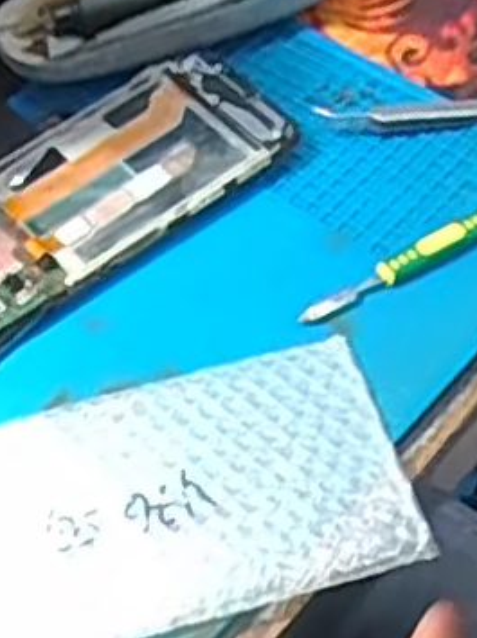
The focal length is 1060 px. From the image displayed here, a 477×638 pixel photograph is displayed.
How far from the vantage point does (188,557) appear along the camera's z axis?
33.5cm

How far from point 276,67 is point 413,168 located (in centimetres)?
7.9

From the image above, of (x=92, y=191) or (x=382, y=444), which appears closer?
(x=382, y=444)

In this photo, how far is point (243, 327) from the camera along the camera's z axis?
40.0 centimetres

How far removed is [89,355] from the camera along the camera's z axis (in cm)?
38.4

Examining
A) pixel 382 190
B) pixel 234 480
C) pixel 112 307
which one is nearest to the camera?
pixel 234 480

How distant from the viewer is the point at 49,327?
39.1cm

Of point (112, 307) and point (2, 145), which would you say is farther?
point (2, 145)

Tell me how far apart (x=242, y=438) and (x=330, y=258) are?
0.092 metres

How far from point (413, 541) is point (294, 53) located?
23.8cm

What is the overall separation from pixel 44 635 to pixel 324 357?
0.454ft

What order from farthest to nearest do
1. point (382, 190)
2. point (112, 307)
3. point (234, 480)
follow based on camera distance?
point (382, 190) → point (112, 307) → point (234, 480)

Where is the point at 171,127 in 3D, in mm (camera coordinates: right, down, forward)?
(-28, -77, 450)

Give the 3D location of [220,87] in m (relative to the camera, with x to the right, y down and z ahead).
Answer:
(-0.008, -0.092, 0.449)

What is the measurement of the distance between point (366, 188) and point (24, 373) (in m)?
0.156

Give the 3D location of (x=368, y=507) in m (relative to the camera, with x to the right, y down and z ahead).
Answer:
(0.043, 0.062, 0.345)

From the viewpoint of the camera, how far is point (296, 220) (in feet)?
1.406

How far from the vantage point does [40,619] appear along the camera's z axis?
1.064ft

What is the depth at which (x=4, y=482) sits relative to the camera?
1.164ft

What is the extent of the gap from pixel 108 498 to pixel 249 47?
224 mm

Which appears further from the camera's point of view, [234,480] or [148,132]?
[148,132]

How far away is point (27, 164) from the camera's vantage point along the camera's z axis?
44.2cm

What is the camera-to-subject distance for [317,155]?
44.8cm
